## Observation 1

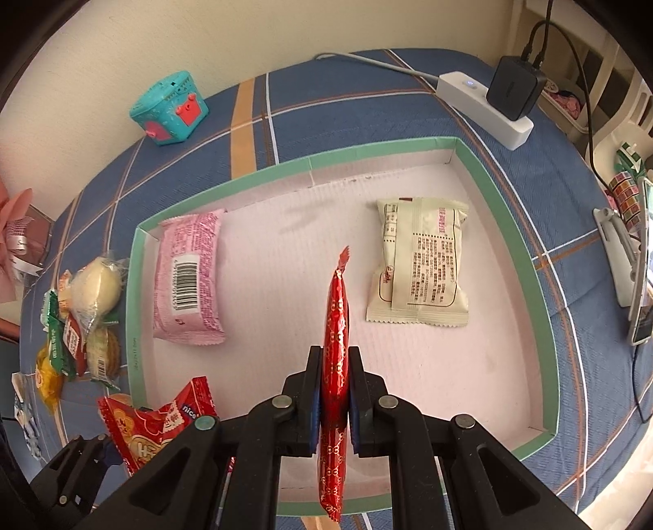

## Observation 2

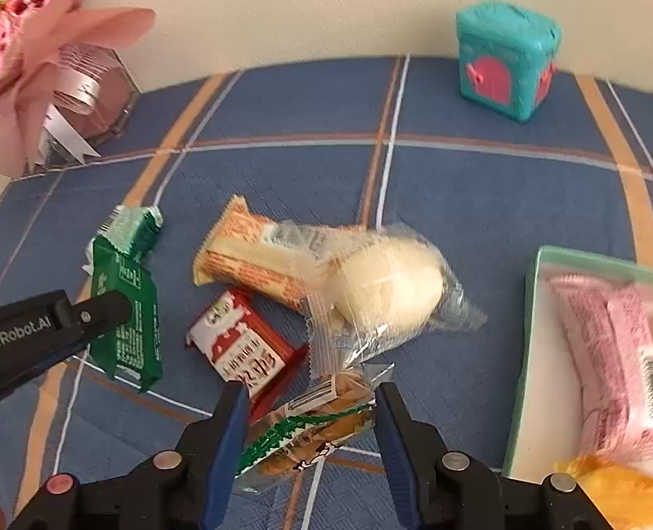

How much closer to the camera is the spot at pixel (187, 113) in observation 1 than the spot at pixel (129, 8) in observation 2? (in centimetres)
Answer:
4.0
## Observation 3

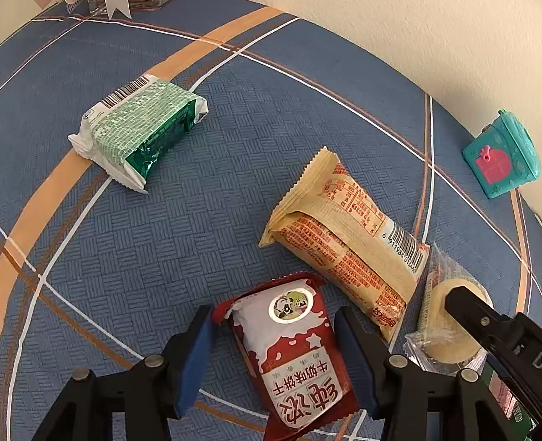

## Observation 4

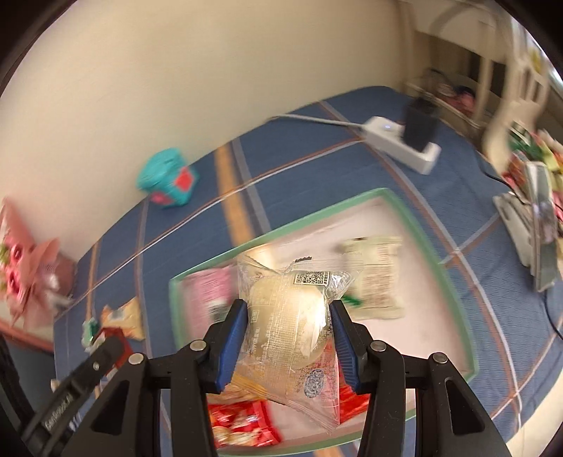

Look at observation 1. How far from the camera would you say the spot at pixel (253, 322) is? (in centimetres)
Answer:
16.4
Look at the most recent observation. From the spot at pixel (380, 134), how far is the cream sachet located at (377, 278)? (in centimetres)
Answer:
21.1
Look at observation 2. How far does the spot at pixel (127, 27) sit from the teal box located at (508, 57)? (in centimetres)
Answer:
34.0
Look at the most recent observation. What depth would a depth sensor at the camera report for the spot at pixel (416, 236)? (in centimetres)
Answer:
20.0
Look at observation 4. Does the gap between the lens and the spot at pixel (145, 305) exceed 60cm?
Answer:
no
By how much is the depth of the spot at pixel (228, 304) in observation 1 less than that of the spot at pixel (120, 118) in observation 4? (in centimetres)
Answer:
8.7
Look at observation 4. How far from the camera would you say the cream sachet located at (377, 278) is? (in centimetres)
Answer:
19.5
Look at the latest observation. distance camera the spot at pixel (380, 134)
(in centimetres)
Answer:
26.2
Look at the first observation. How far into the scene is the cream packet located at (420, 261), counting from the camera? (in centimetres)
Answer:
14.1
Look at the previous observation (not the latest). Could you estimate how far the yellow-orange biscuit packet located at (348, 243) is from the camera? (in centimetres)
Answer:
11.1
